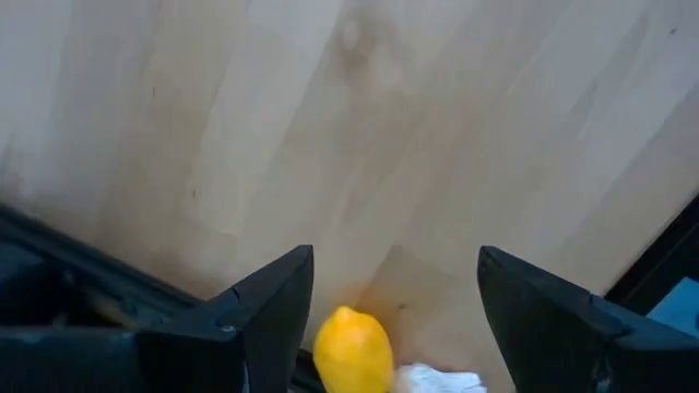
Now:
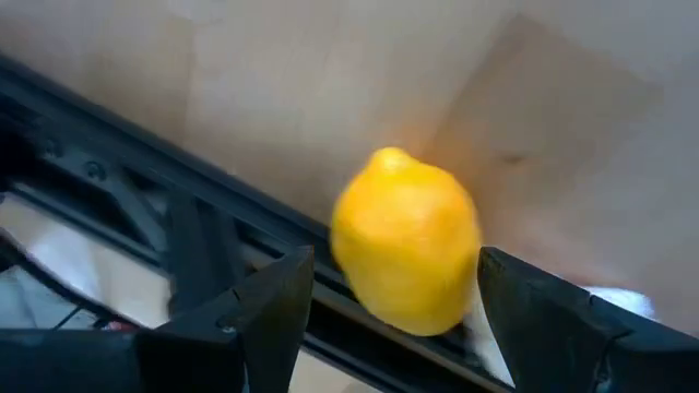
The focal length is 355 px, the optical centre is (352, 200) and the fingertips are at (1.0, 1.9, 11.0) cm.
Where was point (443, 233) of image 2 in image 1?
[373, 350]
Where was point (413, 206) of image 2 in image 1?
[356, 338]
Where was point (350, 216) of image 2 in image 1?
[326, 347]
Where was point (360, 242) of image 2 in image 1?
[332, 362]
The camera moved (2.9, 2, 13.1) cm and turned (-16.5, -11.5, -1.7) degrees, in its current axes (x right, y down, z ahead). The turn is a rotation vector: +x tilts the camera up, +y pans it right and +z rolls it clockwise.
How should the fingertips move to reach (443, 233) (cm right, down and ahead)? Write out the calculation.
Match in image 1: (373, 350)
Lens distortion: small, but the point shifts too little to triangulate reliably
Depth ≈ 11.5 cm
Right of the camera = (x - centre x) × depth / focal length = (443 - 352) × 11.5 / 355 = 2.9 cm
Down from the camera = (y - centre y) × depth / focal length = (233 - 200) × 11.5 / 355 = 1.1 cm
From the fingertips = (right, down, depth) - fingertips = (2.9, 1.1, 11.5) - (1.0, 1.9, 11.0) = (1.9, -0.8, 0.5) cm
Between the fingers? maybe
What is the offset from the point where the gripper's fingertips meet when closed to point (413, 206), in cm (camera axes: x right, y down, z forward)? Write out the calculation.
Match in image 1: (356, 338)
Lens distortion: small
Without the rotation = (356, 338) rotated by (16.5, 11.5, 1.7) degrees = (424, 232)
Shift in y = 232 - 206 = 26 px
Pixels from centre = 232 - 200 = 32 px
Depth = (focal length × move down - pixels from centre × move ahead) / shift = (355 × 2 - 32 × 13.1) / 26 = (710 - 419.2) / 26 = 290.8 / 26 = 11.2 cm
Right of the camera = (x - centre x) × depth / focal length = (413 - 352) × 11.2 / 355 = 1.9 cm
Down from the camera = (y - centre y) × depth / focal length = (206 - 200) × 11.2 / 355 = 0.2 cm
From the fingertips = (right, down, depth) - fingertips = (1.9, 0.2, 11.2) - (1.0, 1.9, 11.0) = (0.9, -1.7, 0.2) cm
Between the fingers? maybe
